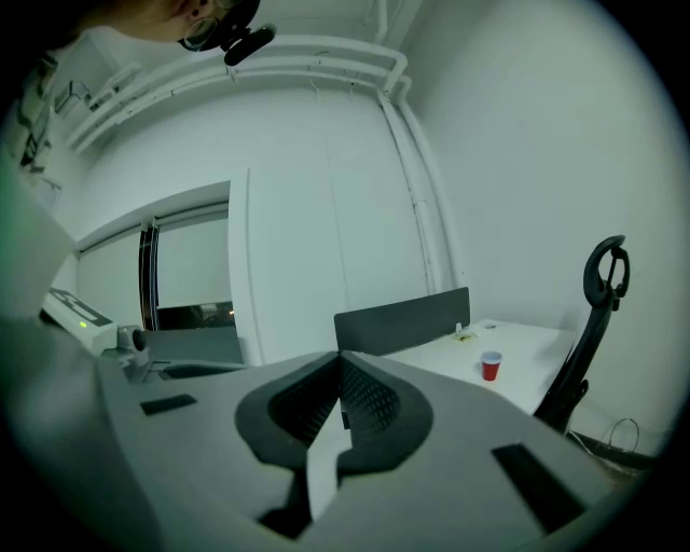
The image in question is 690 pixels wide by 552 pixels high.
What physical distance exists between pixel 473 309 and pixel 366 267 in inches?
31.22

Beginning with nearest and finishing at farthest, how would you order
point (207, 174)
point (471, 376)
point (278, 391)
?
1. point (278, 391)
2. point (471, 376)
3. point (207, 174)

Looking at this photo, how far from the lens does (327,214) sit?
0.845m

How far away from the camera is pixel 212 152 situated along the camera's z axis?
73.1 centimetres

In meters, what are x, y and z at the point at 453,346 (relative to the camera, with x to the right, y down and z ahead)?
(0.543, 0.361, 0.680)

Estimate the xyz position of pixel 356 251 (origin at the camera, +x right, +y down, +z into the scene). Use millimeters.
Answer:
(68, -117, 861)

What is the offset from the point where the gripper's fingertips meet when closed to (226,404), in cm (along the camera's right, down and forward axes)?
(-3.3, -0.8, -6.7)

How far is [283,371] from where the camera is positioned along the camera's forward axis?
7.6 centimetres

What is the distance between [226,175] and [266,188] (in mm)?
269

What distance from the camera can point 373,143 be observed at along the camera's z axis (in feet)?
3.138

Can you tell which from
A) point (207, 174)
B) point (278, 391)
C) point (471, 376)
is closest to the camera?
point (278, 391)

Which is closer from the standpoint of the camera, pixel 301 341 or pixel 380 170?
pixel 301 341

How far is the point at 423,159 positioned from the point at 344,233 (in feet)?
2.935

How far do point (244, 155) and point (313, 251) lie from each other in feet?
2.481

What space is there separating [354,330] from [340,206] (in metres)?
0.649

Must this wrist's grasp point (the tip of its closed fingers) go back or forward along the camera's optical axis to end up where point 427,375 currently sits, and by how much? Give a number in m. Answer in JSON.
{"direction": "back", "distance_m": 0.036}

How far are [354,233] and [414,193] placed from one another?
490mm

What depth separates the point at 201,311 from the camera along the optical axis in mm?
811

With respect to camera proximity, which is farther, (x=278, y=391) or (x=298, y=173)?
(x=298, y=173)

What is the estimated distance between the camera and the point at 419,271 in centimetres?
93.0

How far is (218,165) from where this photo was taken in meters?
0.736

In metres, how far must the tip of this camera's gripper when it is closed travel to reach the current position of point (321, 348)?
0.760

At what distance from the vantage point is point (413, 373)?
7.5cm

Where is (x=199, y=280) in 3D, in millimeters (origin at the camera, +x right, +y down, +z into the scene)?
(-896, 45, 825)

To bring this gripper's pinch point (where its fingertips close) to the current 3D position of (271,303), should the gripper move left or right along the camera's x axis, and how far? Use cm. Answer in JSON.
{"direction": "left", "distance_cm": 34.7}

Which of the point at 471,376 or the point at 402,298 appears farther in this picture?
the point at 402,298

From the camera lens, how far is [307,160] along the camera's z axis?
84.9cm
